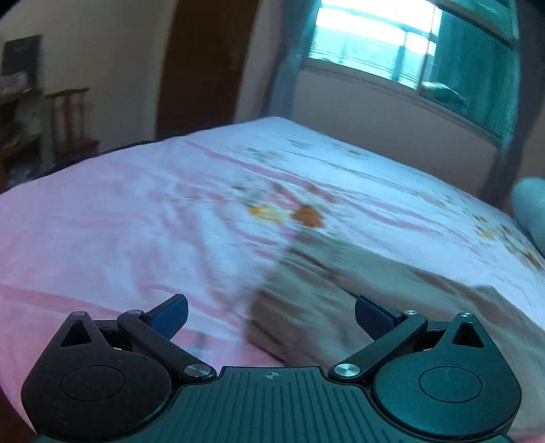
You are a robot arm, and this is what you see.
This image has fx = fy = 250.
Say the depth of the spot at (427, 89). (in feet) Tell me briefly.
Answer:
Maybe 4.7 ft.
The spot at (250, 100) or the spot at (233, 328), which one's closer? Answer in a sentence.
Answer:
It looks like the spot at (233, 328) is nearer.
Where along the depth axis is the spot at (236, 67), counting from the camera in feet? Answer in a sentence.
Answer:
That's 5.1 ft.
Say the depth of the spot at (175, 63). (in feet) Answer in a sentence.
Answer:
The depth is 5.4 ft.
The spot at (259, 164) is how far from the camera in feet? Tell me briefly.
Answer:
Looks like 1.8 ft.
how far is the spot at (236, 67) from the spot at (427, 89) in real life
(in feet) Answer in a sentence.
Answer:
My estimate is 4.8 ft.
